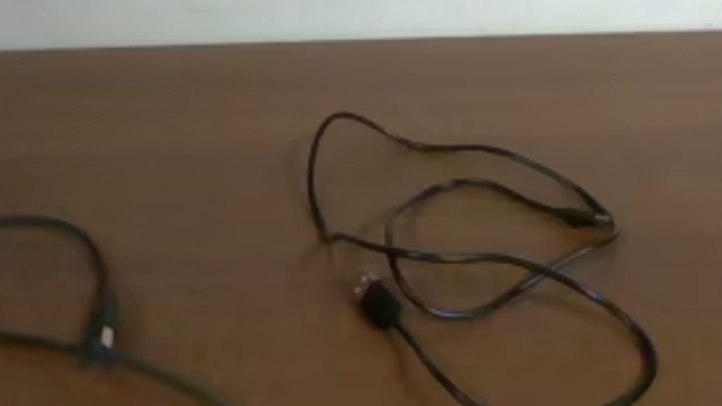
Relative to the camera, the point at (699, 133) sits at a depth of fifty-one centimetres.
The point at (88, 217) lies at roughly forty-three centimetres from the camera.
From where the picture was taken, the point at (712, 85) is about fifty-six centimetres away.
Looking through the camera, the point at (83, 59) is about fifty-nine centimetres away.
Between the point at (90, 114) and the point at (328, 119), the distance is fifteen centimetres.
